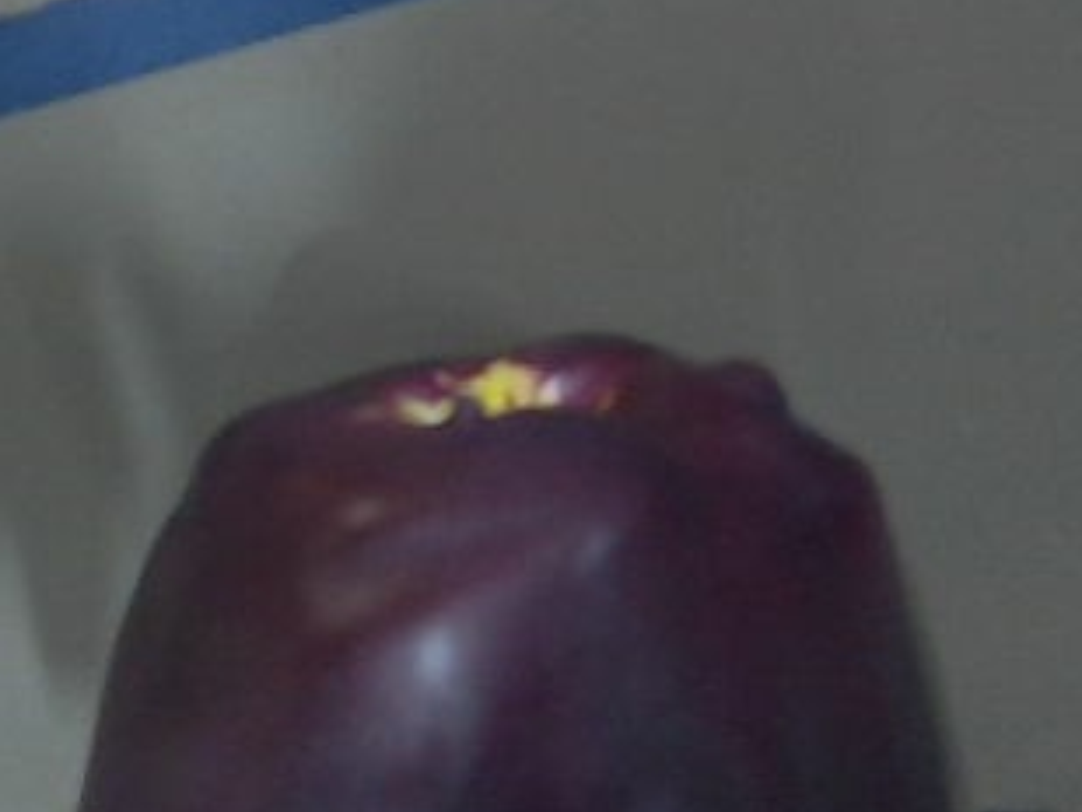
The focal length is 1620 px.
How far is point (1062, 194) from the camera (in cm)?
16.5
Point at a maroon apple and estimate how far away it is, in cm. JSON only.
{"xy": [519, 757], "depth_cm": 13.3}
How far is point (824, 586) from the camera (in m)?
0.15
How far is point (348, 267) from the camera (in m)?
0.17
